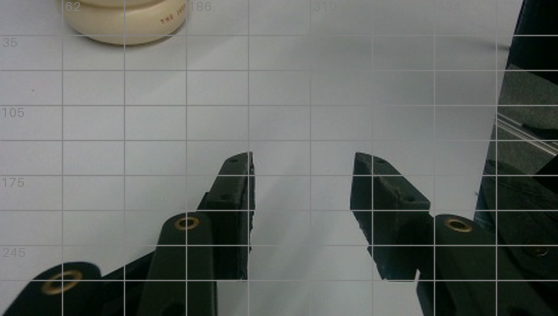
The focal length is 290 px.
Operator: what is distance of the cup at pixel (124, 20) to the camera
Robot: 21.3 cm.
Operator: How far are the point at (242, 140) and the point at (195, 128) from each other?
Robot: 3.5 cm.
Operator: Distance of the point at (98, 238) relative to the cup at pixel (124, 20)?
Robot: 16.0 cm.
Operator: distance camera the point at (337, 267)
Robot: 16.5 cm.
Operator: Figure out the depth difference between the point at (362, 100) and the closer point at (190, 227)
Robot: 17.2 cm.
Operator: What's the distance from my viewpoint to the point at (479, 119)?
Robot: 25.1 cm.
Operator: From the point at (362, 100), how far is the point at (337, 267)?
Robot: 14.1 cm.
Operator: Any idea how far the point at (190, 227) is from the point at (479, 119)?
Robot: 27.4 cm.
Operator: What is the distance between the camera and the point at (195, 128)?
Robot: 20.3 cm.
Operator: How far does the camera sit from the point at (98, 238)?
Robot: 15.5 cm.
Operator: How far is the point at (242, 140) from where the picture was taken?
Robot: 20.3 cm.
